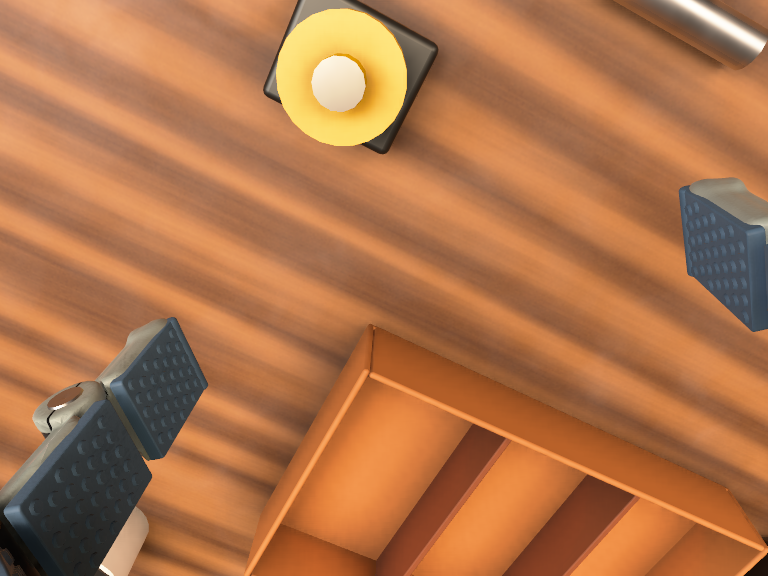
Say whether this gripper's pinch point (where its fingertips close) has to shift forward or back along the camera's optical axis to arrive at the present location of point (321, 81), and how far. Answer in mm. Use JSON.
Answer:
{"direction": "forward", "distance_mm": 80}

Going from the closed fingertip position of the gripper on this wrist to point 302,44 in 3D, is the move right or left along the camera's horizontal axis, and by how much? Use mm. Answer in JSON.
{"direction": "left", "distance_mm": 44}

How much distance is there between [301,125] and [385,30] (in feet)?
0.175

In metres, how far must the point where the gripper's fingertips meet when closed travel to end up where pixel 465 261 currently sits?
0.198

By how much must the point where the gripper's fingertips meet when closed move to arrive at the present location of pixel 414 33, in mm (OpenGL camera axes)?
(4, 122, -122)

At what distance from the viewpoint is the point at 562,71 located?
0.318 meters

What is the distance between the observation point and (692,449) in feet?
1.367

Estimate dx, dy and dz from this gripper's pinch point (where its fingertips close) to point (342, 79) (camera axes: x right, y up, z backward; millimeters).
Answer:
(-27, 86, -79)

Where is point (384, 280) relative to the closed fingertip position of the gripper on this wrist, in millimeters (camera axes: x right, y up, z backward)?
(-10, 6, -201)

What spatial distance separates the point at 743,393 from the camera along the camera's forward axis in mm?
397

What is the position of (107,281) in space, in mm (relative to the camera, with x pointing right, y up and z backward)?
(-169, 4, -376)

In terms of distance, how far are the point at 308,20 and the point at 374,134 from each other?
0.175ft

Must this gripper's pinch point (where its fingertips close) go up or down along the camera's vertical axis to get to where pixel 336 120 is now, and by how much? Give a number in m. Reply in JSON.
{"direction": "up", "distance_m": 0.075}

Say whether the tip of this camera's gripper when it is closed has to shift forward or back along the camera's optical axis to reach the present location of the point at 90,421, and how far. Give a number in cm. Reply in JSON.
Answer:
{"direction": "back", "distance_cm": 3.7}

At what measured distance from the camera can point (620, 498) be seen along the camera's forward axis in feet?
1.244

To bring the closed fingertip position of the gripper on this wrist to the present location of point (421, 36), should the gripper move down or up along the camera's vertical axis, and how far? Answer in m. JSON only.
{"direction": "up", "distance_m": 0.121}

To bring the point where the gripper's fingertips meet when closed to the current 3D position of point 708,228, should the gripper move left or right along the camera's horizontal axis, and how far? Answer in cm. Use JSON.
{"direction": "right", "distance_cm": 6.4}

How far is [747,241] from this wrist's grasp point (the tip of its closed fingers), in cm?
7.9

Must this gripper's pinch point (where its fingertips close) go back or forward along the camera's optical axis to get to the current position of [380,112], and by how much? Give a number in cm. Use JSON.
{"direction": "forward", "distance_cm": 9.8}

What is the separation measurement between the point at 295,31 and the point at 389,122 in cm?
5.4
